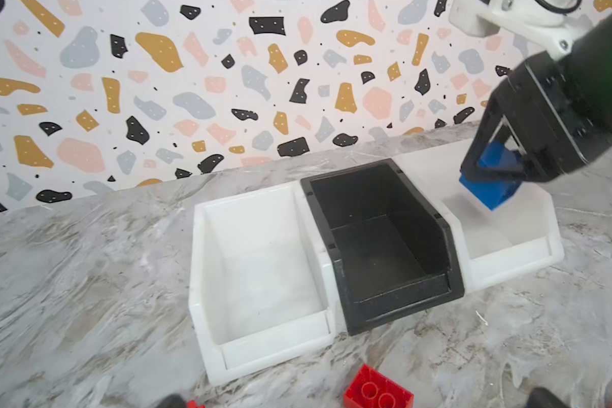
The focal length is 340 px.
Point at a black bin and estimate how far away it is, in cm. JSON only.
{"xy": [386, 236], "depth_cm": 44.0}
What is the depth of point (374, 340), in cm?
33.4
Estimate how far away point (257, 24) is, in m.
0.515
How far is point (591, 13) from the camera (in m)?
0.662
